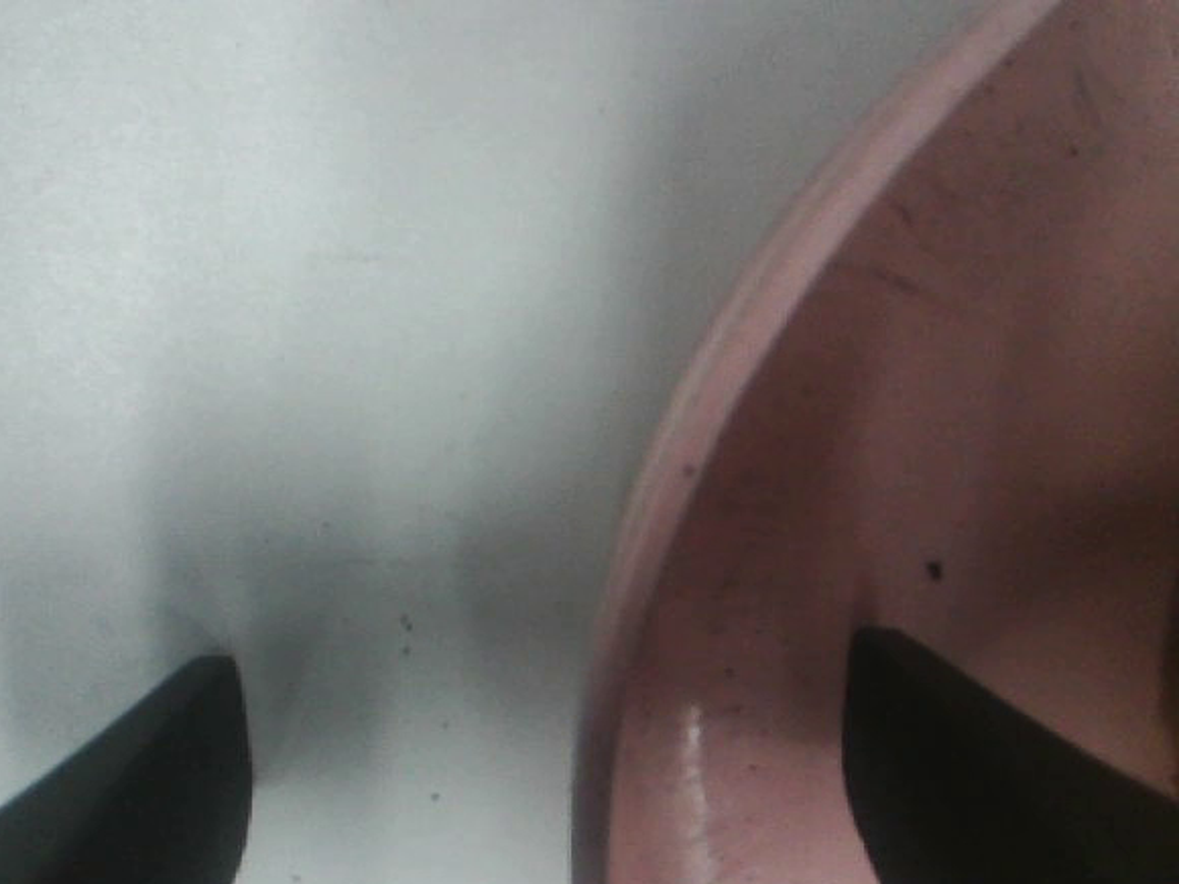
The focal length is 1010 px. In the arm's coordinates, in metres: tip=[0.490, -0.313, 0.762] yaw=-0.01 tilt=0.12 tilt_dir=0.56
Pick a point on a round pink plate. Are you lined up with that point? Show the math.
Round pink plate: pixel (893, 407)
Where the gripper would land: (530, 710)
Error right in the picture: about 0.039 m
Error up in the picture: about 0.037 m
Picture right, in the arm's axes = (cos(yaw), sin(yaw)) = (cos(-0.01), sin(-0.01)) = (1.000, -0.010)
Picture up, in the arm's axes = (-sin(yaw), cos(yaw)) = (0.010, 1.000)
Move = error right * picture right + error up * picture up = 0.039 * (1.000, -0.010) + 0.037 * (0.010, 1.000) = (0.039, 0.037) m
Target = tip + move = (0.490, -0.313) + (0.039, 0.037) = (0.529, -0.276) m
Distance to move = sqrt(0.039^2 + 0.037^2) = 0.054 m
Lined up (within 0.02 m)? 0.054 >= 0.02, so no
